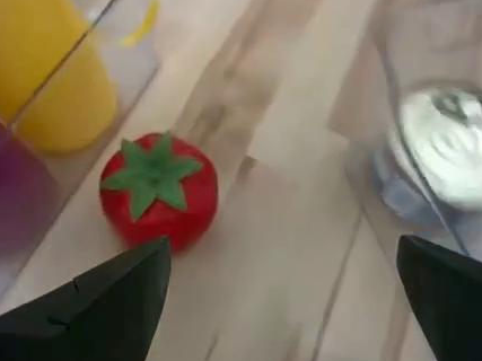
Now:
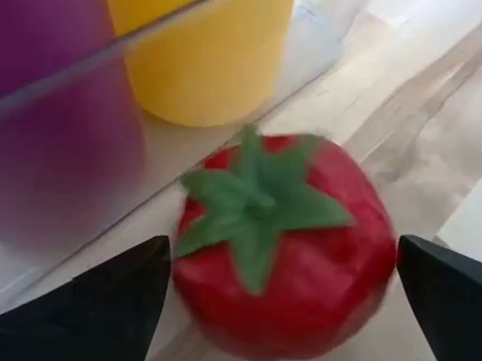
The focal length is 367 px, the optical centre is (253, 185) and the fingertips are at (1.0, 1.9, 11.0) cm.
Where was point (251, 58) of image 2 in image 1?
[87, 98]
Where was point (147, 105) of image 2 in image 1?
[41, 148]
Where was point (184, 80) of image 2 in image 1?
[52, 127]
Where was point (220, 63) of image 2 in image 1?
[69, 110]
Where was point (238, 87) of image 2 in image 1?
[90, 115]
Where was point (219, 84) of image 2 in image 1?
[75, 120]
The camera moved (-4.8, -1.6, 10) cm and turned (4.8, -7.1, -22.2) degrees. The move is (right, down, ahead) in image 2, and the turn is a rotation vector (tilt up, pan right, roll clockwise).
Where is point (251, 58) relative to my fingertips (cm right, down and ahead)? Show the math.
Same point in image 1: (87, 98)
Lens distortion: small
Without the rotation = (87, 98) rotated by (-4.8, 7.1, 22.2) degrees = (177, 88)
Disparity in x = 177 - 251 = -74 px
Pixels from centre = 177 - 253 = -76 px
Depth = (focal length × move right - pixels from centre × move ahead) / disparity = (367 × (-4.8) - (-76) × 10) / (-74) = (-1761.6 - (-760)) / (-74) = -1001.6 / (-74) = 13.5 cm
Right of the camera = (x - centre x) × depth / focal length = (251 - 253) × 13.5 / 367 = -0.1 cm
Down from the camera = (y - centre y) × depth / focal length = (58 - 185) × 13.5 / 367 = -4.7 cm
From the fingertips = (right, down, depth) - fingertips = (-0.1, -4.7, 13.5) - (1.0, 1.9, 11.0) = (-1.1, -6.6, 2.5) cm
Would the fingertips close on that exact spot? no
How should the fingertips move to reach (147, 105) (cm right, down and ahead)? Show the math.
Same point in image 1: (41, 148)
Lens distortion: small
Without the rotation = (41, 148) rotated by (-4.8, 7.1, 22.2) degrees = (120, 116)
Disparity in x = 120 - 147 = -27 px
Pixels from centre = 120 - 253 = -133 px
Depth = (focal length × move right - pixels from centre × move ahead) / disparity = (367 × (-4.8) - (-133) × 10) / (-27) = (-1761.6 - (-1330)) / (-27) = -431.6 / (-27) = 16.0 cm
Right of the camera = (x - centre x) × depth / focal length = (147 - 253) × 16.0 / 367 = -4.6 cm
Down from the camera = (y - centre y) × depth / focal length = (105 - 185) × 16.0 / 367 = -3.5 cm
From the fingertips = (right, down, depth) - fingertips = (-4.6, -3.5, 16.0) - (1.0, 1.9, 11.0) = (-5.6, -5.4, 5.0) cm
Would the fingertips close on that exact spot? no
